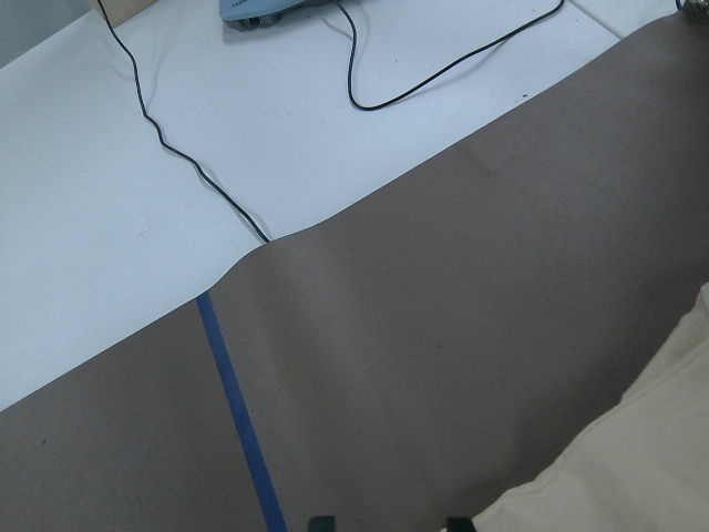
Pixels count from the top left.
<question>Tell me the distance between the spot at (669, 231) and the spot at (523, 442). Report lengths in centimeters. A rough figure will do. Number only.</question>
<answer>14</answer>
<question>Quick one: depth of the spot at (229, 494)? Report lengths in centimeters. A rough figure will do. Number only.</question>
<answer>28</answer>
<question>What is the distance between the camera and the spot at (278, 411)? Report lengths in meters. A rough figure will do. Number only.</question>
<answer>0.29</answer>
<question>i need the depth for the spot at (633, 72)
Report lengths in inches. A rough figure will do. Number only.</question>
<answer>13</answer>
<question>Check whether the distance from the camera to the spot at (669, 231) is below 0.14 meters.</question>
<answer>no</answer>
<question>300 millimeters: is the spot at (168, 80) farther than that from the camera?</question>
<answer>yes</answer>
